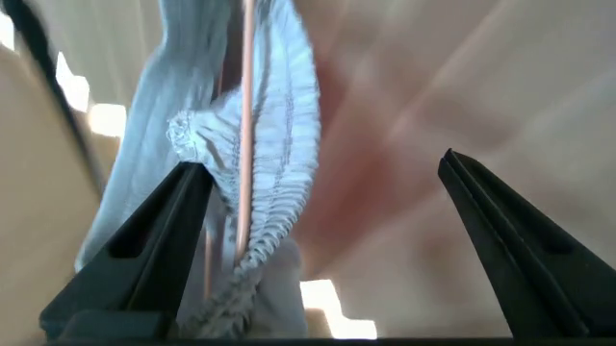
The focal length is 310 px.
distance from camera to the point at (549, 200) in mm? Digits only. 422
